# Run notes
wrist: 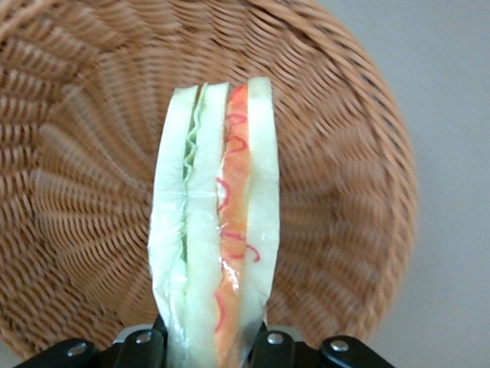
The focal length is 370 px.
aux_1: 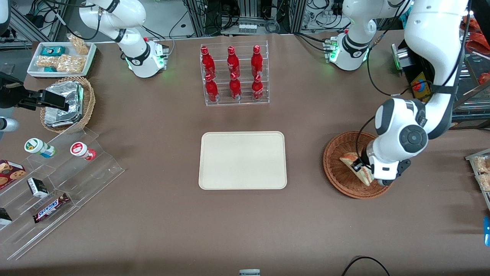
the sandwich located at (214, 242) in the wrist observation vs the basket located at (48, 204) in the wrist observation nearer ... The sandwich.
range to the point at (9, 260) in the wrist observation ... 26.0 centimeters.
